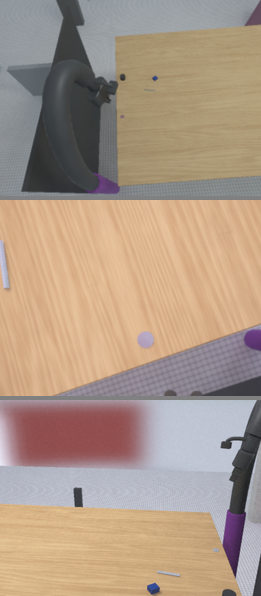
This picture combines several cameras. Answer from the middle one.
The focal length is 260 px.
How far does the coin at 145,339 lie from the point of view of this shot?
Close to 38.2 centimetres.
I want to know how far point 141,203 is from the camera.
About 41.0 centimetres from the camera.
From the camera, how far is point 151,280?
I'd estimate 39.2 centimetres.
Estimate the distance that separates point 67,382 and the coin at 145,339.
The distance is about 13.7 centimetres.
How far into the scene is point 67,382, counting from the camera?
I'd estimate 40.0 centimetres.
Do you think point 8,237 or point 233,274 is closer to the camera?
Point 233,274, by the look of it.
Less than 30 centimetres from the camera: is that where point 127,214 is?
No
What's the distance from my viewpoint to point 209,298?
37.2 centimetres from the camera.
